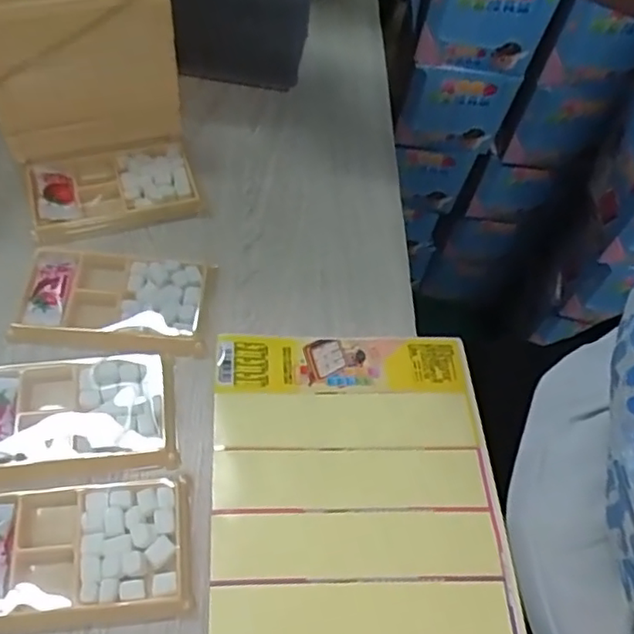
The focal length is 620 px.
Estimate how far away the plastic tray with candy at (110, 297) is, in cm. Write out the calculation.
Opposite edges: (23, 295), (203, 314)
True span ≈ 12.6 cm
Span in the image = √((203 − 23)² + (314 − 295)²) = 181 px
Distance = focal length × true span / span in the image = 620 × 12.6 / 181 = 43.2 cm
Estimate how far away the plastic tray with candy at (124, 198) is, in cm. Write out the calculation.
Opposite edges: (30, 208), (194, 175)
True span ≈ 13.2 cm
Span in the image = √((194 − 30)² + (208 − 175)²) = 167 px
Distance = focal length × true span / span in the image = 620 × 13.2 / 167 = 49.0 cm
